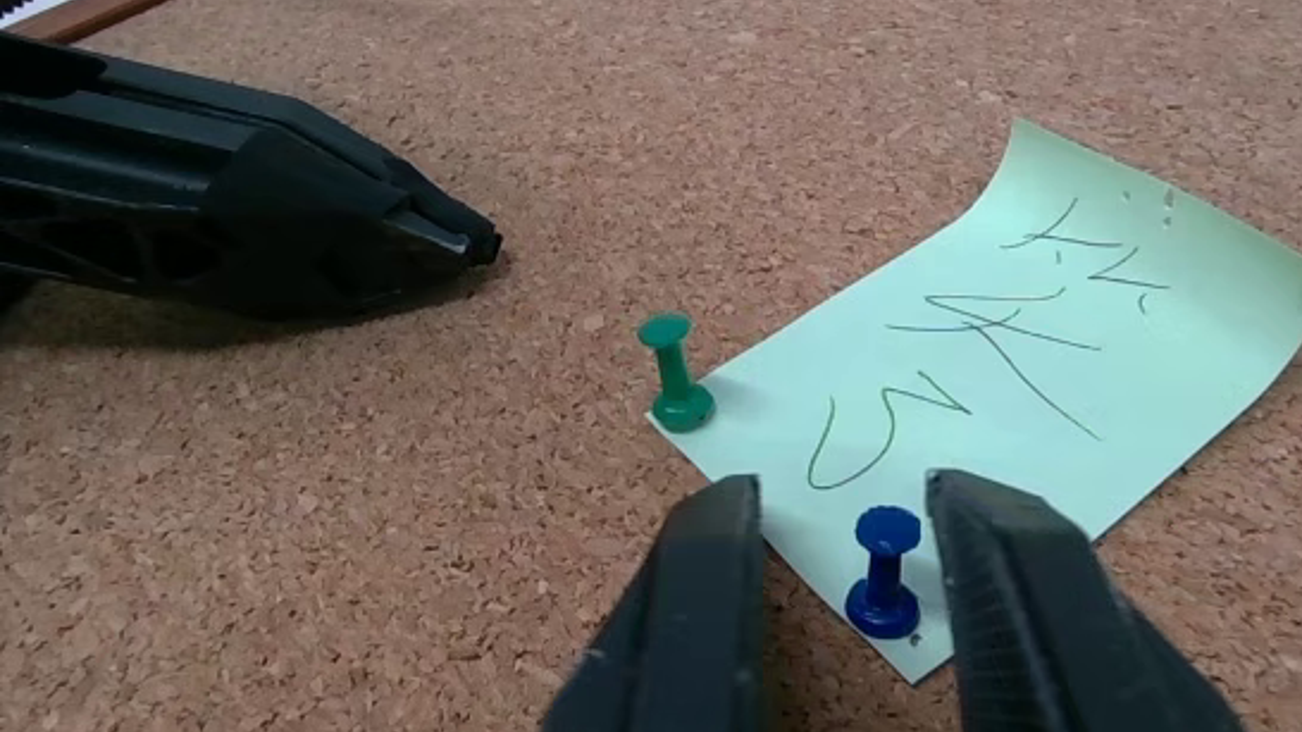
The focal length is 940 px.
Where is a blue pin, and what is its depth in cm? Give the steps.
Position in the image: (881, 563)
Edge pixels: (882, 506), (882, 637)
Apparent span = 637 - 506 = 131 px
True span ≈ 1.4 cm
Depth = focal length * true span / apparent span = 940 * 1.4 / 131 = 10.0 cm
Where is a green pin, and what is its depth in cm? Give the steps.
Position in the image: (673, 370)
Edge pixels: (654, 315), (689, 429)
Apparent span = sqrt((689 - 654)^2 + (429 - 315)^2) = 119 px
True span ≈ 1.5 cm
Depth = focal length * true span / apparent span = 940 * 1.5 / 119 = 11.8 cm
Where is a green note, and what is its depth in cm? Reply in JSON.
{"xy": [1050, 361], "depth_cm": 12.4}
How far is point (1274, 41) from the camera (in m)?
0.174
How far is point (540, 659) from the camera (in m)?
0.101
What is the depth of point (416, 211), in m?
0.139
